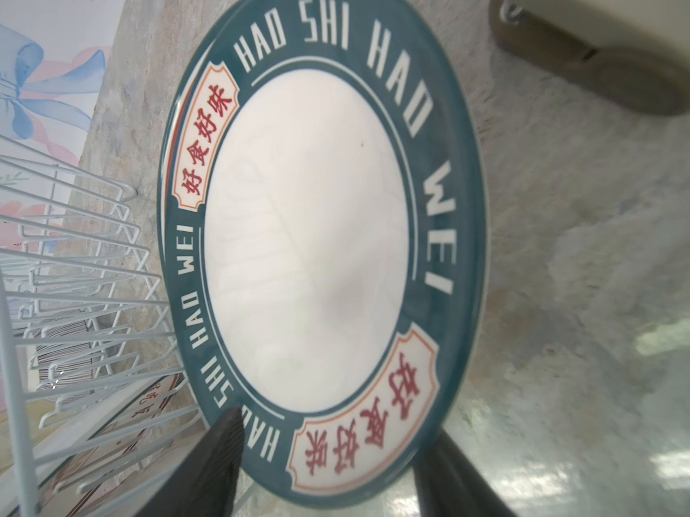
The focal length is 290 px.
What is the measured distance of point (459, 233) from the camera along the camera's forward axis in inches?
3.04

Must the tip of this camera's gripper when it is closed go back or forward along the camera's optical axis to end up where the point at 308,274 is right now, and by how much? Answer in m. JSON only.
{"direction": "forward", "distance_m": 0.046}

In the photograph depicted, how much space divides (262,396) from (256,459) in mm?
26

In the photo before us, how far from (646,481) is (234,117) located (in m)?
0.211

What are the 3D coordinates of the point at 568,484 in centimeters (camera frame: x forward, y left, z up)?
(10.6, -7.7, -7.3)

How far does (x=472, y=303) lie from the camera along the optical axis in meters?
0.074

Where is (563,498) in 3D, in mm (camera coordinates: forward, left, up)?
(107, -76, -79)

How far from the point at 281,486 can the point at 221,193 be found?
0.475 ft

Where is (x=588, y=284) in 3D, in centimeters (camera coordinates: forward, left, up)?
(10.0, -7.8, -0.8)

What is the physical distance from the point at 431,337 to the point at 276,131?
0.114 metres

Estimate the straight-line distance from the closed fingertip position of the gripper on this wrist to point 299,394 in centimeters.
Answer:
4.5

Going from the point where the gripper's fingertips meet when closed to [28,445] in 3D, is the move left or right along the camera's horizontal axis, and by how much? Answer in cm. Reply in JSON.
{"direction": "left", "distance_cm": 10.4}

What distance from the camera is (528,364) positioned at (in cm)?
11.0

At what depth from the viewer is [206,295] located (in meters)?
0.182

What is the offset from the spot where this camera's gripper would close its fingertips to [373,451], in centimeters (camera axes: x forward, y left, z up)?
(0.3, -1.7, -0.9)

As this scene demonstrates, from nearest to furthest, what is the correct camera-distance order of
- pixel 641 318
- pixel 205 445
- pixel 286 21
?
pixel 205 445, pixel 641 318, pixel 286 21

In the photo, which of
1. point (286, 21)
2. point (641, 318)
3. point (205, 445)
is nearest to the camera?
point (205, 445)

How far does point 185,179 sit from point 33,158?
0.403m

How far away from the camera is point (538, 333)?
10.8cm

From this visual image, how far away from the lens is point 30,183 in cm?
40.7

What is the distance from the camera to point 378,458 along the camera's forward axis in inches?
3.70

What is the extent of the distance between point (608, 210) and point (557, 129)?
0.029 meters

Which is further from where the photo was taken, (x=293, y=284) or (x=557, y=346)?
(x=293, y=284)

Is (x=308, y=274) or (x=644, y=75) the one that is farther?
(x=308, y=274)

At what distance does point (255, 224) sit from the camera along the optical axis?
160mm

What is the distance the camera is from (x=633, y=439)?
0.316 ft
